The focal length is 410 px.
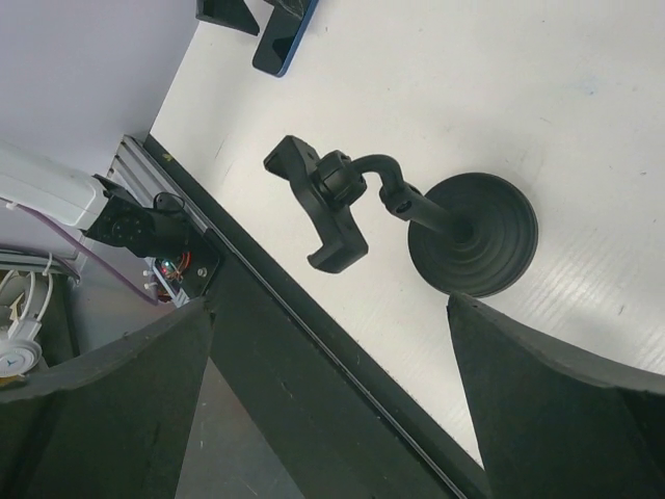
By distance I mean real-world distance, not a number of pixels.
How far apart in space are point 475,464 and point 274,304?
0.27 metres

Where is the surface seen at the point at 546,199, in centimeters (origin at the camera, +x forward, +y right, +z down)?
(33.3, 17.5, -4.6)

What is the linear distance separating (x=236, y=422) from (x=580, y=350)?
484 mm

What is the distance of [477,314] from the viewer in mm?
120

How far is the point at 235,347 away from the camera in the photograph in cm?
51.7

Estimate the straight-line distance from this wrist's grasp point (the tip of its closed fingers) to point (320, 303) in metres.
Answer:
0.30

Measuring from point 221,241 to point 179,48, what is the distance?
0.38 meters

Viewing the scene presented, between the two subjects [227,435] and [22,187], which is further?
[227,435]

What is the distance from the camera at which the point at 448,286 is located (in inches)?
14.13

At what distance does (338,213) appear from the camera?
20.0 centimetres

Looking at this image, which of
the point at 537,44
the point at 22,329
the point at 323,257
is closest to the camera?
the point at 323,257

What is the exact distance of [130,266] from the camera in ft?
2.31

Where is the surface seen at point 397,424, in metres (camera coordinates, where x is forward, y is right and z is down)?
(0.384, 0.061, 0.161)

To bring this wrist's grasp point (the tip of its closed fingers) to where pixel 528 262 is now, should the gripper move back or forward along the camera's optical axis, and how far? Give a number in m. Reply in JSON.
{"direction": "forward", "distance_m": 0.181}

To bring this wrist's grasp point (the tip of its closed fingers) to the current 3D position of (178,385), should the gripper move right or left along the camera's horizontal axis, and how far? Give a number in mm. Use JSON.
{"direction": "left", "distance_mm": 43}

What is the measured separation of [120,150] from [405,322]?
0.67 meters

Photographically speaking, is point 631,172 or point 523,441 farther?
point 631,172

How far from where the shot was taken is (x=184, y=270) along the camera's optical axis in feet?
1.94

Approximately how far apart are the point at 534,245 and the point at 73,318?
32.64 inches

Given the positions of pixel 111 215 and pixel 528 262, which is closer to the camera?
pixel 528 262

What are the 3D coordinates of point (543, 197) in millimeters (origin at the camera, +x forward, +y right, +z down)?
(334, 174, -48)

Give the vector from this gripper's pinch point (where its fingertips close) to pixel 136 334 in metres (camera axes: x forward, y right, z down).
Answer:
(-0.043, -0.050, 0.003)

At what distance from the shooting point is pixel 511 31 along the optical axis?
367 millimetres

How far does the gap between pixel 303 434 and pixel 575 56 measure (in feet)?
1.44

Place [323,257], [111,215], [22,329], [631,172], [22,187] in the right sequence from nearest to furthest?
[323,257]
[631,172]
[22,187]
[111,215]
[22,329]

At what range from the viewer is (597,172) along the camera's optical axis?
0.31m

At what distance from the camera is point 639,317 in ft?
0.94
